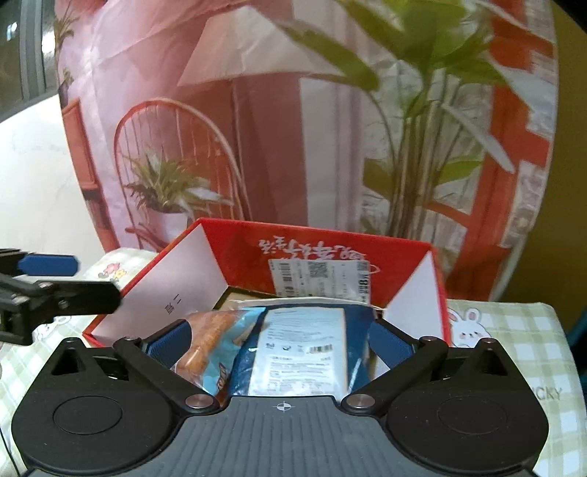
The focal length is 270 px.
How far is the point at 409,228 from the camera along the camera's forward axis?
0.432m

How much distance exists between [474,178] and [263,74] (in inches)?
13.71

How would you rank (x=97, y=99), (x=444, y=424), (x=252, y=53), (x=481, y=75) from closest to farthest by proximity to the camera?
1. (x=444, y=424)
2. (x=481, y=75)
3. (x=252, y=53)
4. (x=97, y=99)

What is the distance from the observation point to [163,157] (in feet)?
1.634

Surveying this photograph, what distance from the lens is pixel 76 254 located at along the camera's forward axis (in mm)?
937

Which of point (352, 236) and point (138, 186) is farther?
point (138, 186)

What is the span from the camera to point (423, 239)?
0.429 metres

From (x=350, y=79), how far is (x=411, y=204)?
0.217 meters

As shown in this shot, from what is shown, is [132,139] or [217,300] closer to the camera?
[217,300]

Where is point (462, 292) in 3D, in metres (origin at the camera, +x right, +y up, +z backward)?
(0.342, -0.067, -0.433)

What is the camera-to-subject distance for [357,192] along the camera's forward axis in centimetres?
42.8

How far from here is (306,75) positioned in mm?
326

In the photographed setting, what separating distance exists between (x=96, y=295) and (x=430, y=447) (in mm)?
175

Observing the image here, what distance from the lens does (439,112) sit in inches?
11.51

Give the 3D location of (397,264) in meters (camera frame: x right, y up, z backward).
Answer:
(0.134, -0.008, -0.297)

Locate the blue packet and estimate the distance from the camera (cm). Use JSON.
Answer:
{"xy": [305, 352], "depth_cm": 26.0}

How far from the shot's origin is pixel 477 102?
25.5 cm

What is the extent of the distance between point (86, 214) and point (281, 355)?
3.486ft
